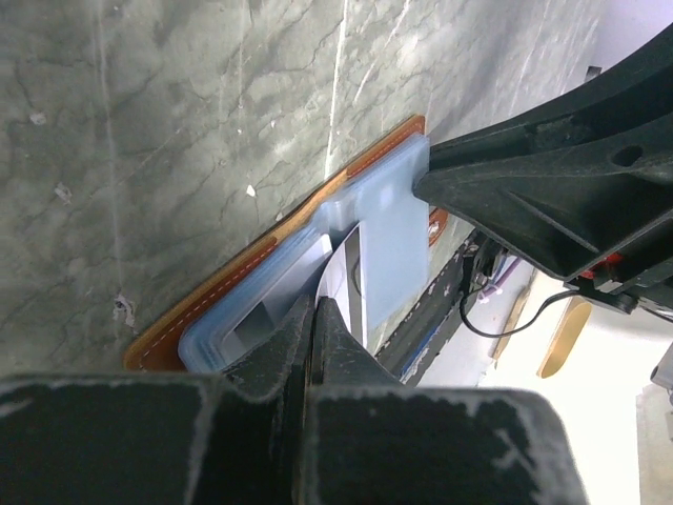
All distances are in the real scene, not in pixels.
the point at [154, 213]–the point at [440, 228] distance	8 in.
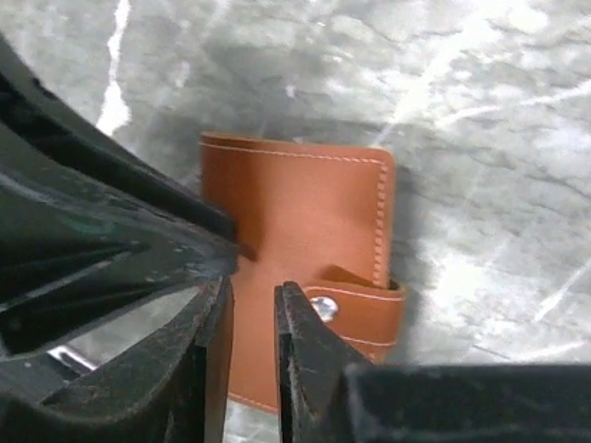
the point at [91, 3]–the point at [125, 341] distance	6 in.
